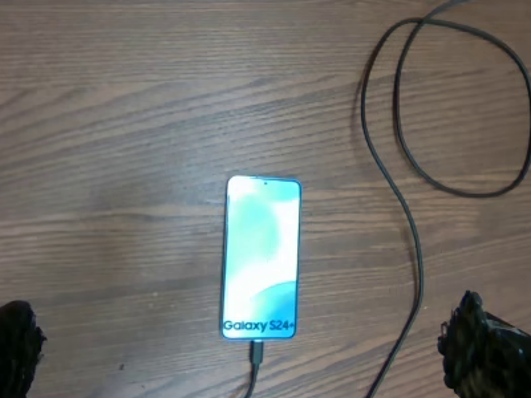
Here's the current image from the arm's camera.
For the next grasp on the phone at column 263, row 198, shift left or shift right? Right
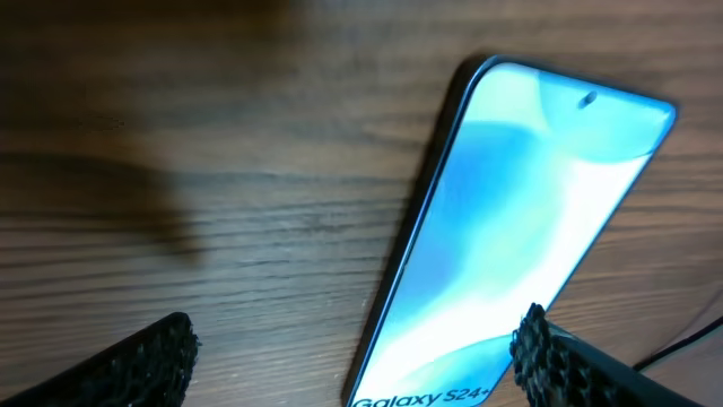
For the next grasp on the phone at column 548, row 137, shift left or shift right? Right
